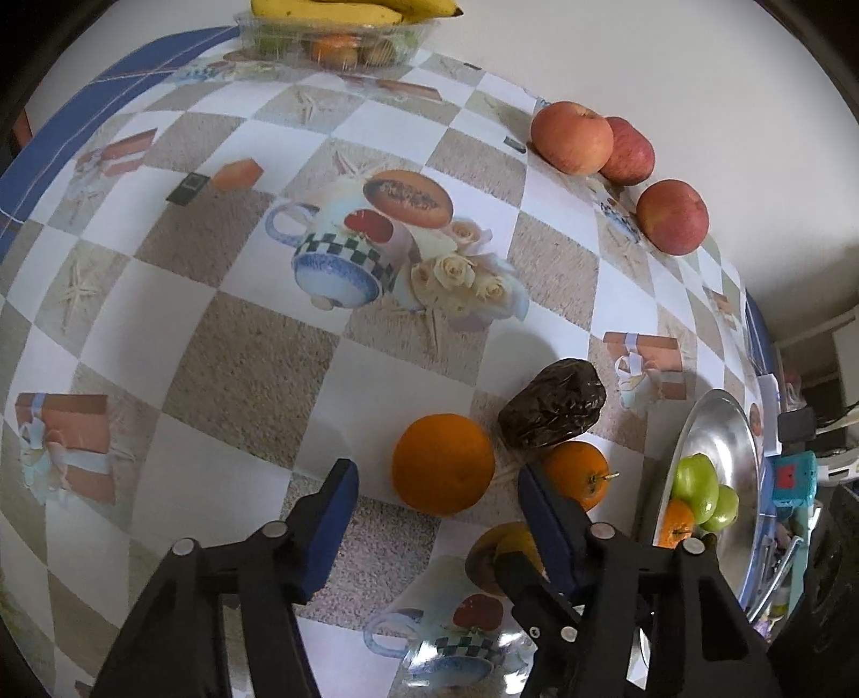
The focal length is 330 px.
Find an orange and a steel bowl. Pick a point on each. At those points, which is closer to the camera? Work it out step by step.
Orange: pixel (443, 469), depth ≈ 11.0 cm
Steel bowl: pixel (717, 430), depth ≈ 21.3 cm
Depths: 11.0 < 21.3
Answer: orange
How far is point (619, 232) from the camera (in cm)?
22.9
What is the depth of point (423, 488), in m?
0.11
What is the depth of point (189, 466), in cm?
10.6
